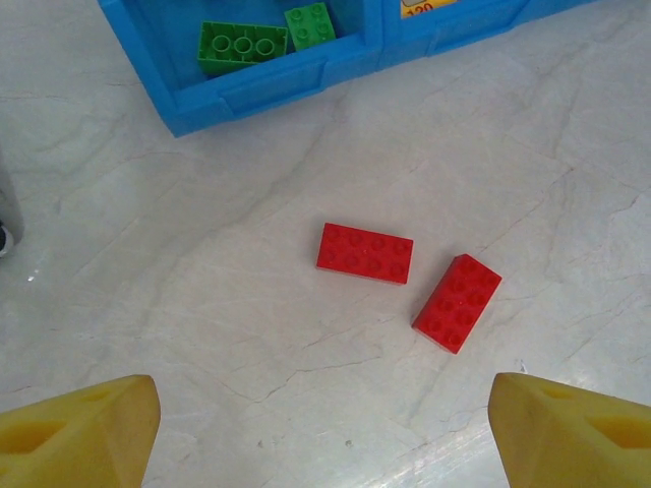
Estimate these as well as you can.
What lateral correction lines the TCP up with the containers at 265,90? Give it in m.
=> Left by 0.036 m.
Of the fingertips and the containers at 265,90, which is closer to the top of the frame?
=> The containers at 265,90.
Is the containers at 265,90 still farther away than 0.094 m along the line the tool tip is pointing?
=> Yes.
